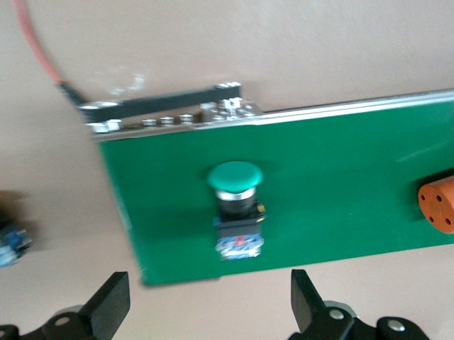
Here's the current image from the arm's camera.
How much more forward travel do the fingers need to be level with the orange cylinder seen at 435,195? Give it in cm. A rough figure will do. Roughly 7 cm.
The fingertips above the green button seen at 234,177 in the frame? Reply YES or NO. NO.
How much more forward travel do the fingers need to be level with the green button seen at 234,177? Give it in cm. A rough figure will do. Roughly 6 cm.
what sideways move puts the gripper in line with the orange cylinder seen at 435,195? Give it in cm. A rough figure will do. Around 18 cm right.
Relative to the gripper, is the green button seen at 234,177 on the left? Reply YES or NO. NO
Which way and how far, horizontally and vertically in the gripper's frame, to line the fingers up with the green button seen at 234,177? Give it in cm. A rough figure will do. Shift 1 cm right and 5 cm up.
